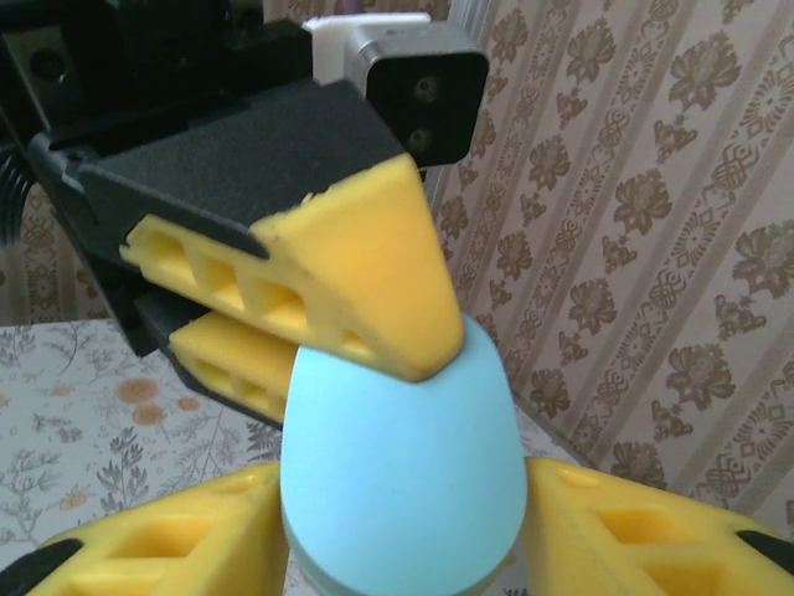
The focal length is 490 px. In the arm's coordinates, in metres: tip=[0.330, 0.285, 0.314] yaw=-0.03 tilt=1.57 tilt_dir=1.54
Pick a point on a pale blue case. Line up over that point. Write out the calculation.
Pale blue case: at (403, 474)
Going straight down, the gripper lands at: (406, 482)
Offset right in the picture ≈ -0.005 m
Offset up in the picture ≈ -0.013 m
Picture right, in the arm's axes = (cos(yaw), sin(yaw)) = (cos(-0.03), sin(-0.03)) = (1.000, -0.030)
Picture up, in the arm's axes = (-sin(yaw), cos(yaw)) = (0.030, 1.000)
Move = offset right × picture right + offset up × picture up = -0.005 × (1.000, -0.030) + (-0.013) × (0.030, 1.000) = (-0.005, -0.013) m
New position = tip + move = (0.330, 0.285) + (-0.005, -0.013) = (0.325, 0.272) m
Distance to move = √((-0.005)² + (-0.013)²) = 0.014 m
Lined up already (within 0.02 m)? 0.014 < 0.02, so yes
